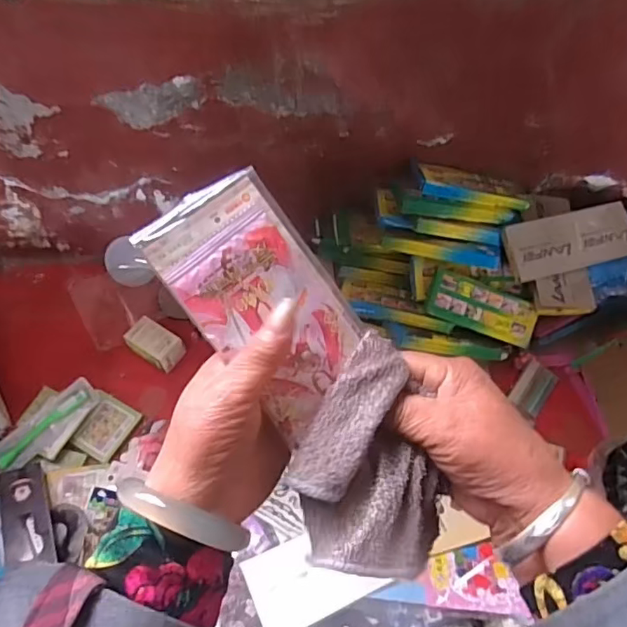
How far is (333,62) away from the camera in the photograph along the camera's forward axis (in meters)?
0.717

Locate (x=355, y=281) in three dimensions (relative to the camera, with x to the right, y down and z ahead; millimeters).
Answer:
(70, -53, 905)

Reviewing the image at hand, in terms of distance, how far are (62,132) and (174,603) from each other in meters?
0.728

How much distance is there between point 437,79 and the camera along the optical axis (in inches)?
29.44

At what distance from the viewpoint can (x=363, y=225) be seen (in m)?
0.932

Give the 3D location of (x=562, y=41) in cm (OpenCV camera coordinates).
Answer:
(32.4, -35.5, 71.2)

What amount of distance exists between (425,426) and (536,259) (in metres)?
0.637

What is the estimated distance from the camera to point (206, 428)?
0.269 metres

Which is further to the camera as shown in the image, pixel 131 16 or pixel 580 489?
pixel 131 16

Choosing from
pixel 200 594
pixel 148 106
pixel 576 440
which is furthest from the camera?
pixel 576 440

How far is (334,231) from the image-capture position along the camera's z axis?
3.070ft

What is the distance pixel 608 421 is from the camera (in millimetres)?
836

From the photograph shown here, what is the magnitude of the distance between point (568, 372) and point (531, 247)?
0.228 m

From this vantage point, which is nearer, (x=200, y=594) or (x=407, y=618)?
(x=200, y=594)

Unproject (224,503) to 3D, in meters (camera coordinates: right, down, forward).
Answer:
(-0.046, 0.098, 0.282)

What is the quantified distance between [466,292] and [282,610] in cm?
50.8

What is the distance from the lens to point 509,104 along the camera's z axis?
0.793 meters

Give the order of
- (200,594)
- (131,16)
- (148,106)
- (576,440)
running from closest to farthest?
(200,594)
(131,16)
(148,106)
(576,440)

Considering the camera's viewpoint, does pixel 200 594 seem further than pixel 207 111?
No

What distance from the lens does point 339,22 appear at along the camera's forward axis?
0.667 meters

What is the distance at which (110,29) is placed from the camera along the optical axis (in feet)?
2.169

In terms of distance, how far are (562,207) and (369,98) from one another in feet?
1.353

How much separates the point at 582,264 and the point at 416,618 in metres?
0.567
